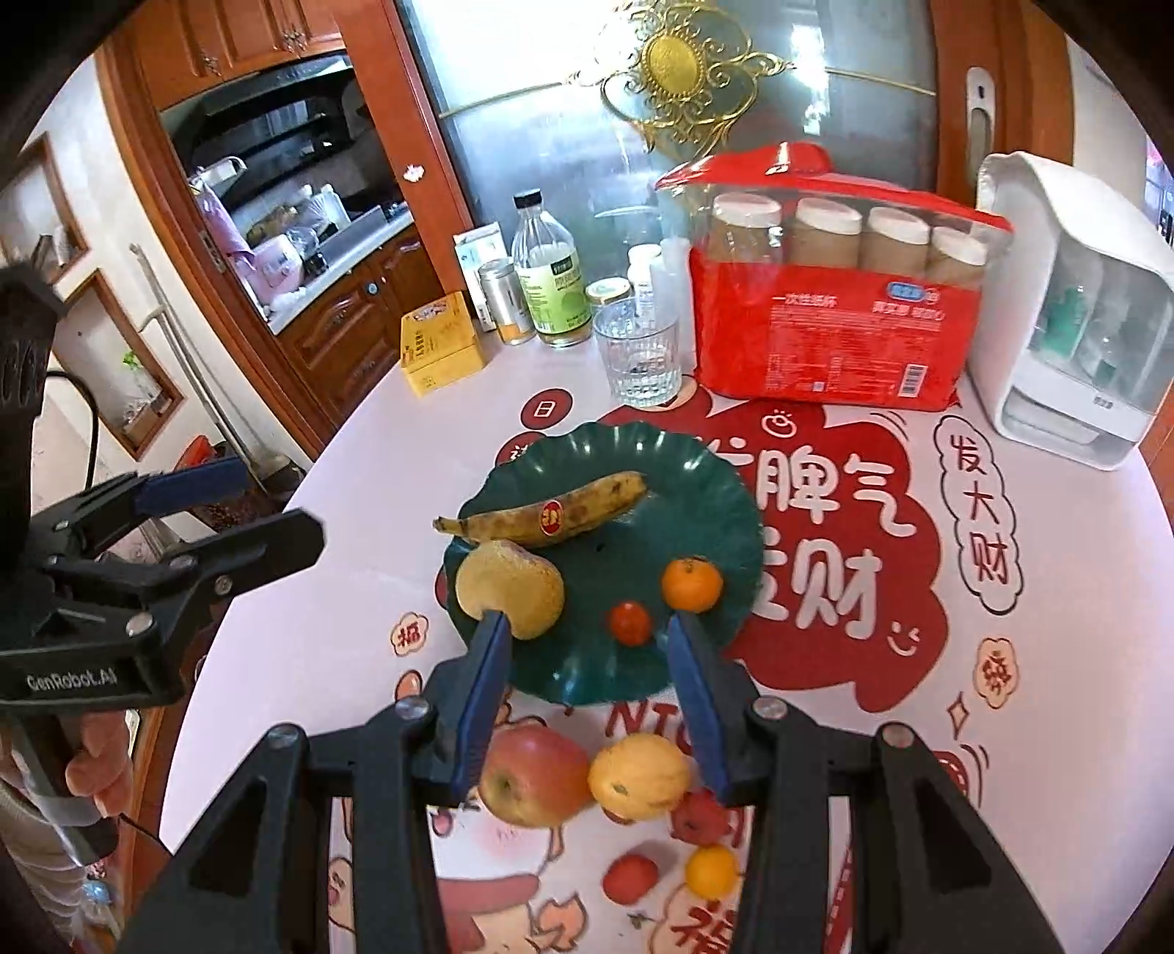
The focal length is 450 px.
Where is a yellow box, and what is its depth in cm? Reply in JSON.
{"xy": [438, 336], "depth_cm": 53.0}
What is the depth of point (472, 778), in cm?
7.3
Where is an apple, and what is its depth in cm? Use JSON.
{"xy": [536, 773], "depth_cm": 20.8}
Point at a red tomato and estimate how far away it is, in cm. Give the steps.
Location: (629, 621)
Edge pixels: (617, 604), (643, 643)
Size in pixels = √((643 − 617)² + (643 − 604)²) = 47 px
True size ≈ 3.1 cm
Depth = focal length × true size / size in pixels = 450 × 3.1 / 47 = 29.7 cm
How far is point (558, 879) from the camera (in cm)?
20.9
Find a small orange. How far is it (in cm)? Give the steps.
Location: (690, 584)
Edge pixels: (662, 579), (721, 589)
Size in pixels = √((721 − 662)² + (589 − 579)²) = 60 px
True size ≈ 4.0 cm
Depth = focal length × true size / size in pixels = 450 × 4.0 / 60 = 30.0 cm
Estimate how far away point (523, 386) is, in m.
0.502
